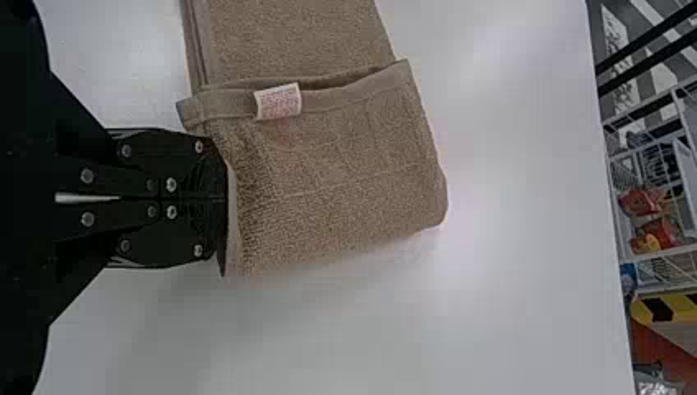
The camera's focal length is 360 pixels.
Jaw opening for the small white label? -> 0.019 metres
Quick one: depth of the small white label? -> 0.239 metres
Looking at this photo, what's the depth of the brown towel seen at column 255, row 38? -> 0.272 metres
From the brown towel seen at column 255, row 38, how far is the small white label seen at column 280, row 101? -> 0.071 metres
